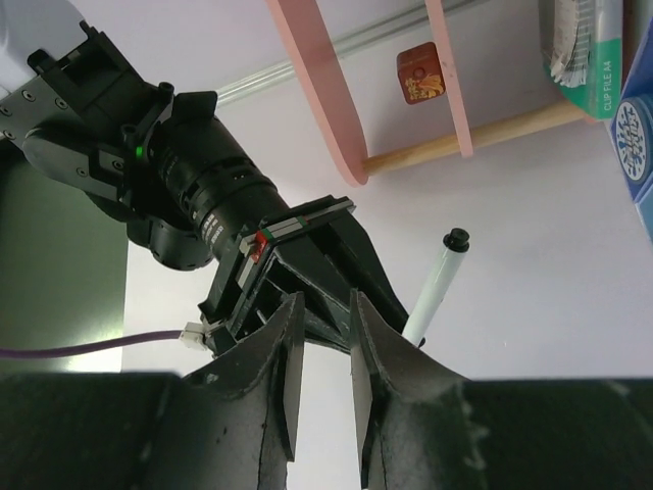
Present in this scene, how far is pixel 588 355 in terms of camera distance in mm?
498

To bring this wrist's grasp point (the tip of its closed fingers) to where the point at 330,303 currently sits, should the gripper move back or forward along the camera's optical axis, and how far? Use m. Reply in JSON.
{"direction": "forward", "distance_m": 0.044}

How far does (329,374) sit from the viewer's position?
0.63m

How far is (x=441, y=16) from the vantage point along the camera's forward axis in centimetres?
43.3

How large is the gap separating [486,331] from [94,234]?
2.998 ft

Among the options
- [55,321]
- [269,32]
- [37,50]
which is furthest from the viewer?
[55,321]

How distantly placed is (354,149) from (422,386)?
1.907 ft

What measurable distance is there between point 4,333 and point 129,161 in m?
1.09

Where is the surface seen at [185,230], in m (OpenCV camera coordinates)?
(-0.107, -0.012, 0.290)

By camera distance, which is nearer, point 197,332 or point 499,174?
point 197,332

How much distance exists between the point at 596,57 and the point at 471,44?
0.33m

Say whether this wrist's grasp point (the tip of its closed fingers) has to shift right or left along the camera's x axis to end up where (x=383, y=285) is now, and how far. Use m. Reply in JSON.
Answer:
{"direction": "right", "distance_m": 0.028}

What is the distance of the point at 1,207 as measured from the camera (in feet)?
3.85

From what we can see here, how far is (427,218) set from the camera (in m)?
0.63

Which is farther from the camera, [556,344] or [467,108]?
[467,108]

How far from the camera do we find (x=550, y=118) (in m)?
0.54

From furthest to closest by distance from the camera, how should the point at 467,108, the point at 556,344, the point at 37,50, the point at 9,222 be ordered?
the point at 9,222 > the point at 467,108 > the point at 556,344 > the point at 37,50

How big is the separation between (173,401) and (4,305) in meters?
1.33

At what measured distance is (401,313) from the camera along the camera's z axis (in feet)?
0.66

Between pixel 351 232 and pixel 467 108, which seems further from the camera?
pixel 467 108

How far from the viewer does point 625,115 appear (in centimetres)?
29.5

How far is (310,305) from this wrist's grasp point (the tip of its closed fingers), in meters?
0.06

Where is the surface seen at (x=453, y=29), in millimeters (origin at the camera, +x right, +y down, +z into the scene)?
(220, -394, 719)

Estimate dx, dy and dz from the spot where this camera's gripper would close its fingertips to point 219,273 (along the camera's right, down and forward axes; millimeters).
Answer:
(-61, -4, 75)

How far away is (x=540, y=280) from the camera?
1.787 feet

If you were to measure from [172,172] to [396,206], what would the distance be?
0.46m

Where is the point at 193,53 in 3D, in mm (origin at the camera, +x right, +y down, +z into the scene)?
(-281, -389, 801)
